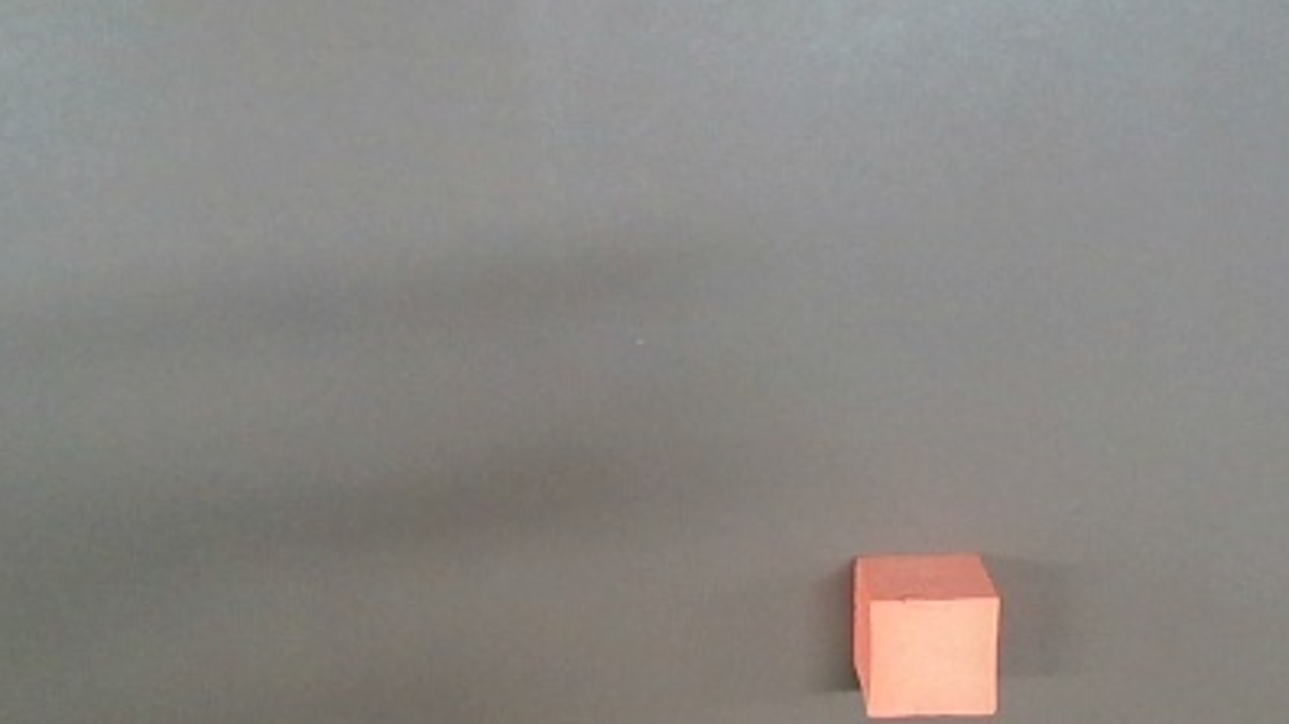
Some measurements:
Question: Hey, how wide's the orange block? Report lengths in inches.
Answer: 2.6

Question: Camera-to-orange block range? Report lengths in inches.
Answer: 23.4

